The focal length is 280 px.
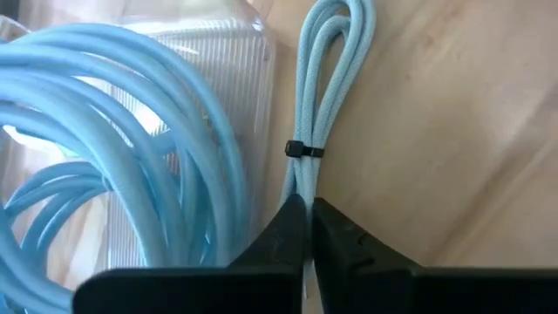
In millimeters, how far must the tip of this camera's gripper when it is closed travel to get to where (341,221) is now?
27

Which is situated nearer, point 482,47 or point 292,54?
point 482,47

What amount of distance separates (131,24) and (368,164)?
0.526 feet

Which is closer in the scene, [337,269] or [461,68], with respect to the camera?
[337,269]

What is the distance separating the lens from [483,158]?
0.301 feet

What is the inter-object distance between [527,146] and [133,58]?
13.6 cm

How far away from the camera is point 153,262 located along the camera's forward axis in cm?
8.9

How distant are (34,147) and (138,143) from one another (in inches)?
8.30

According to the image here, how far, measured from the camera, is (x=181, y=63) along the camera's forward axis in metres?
0.110

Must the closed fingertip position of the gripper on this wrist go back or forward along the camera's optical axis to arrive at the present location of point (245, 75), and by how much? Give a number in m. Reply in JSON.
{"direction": "forward", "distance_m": 0.020}

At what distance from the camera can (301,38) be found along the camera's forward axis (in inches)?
4.35

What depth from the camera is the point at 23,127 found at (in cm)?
9.5

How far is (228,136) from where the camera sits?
112 millimetres

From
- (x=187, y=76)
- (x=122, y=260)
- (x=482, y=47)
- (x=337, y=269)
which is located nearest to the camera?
(x=337, y=269)

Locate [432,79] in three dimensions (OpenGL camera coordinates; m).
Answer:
(0.052, 0.028, -0.097)

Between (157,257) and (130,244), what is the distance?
0.112m

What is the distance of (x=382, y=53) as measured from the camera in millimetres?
104

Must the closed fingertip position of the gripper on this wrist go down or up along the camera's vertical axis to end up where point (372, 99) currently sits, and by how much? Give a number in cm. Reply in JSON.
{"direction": "up", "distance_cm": 4.2}

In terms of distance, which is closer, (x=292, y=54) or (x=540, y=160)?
(x=540, y=160)

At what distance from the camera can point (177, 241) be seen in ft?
0.325

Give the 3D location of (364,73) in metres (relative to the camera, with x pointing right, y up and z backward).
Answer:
(0.032, 0.033, -0.107)

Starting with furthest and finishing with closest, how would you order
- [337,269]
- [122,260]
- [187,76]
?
[122,260], [187,76], [337,269]

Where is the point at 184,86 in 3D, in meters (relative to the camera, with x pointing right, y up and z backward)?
(-0.038, 0.028, -0.109)

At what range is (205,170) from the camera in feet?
0.340

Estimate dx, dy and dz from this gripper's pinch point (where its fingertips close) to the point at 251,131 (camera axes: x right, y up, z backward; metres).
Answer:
(-0.024, 0.032, -0.021)
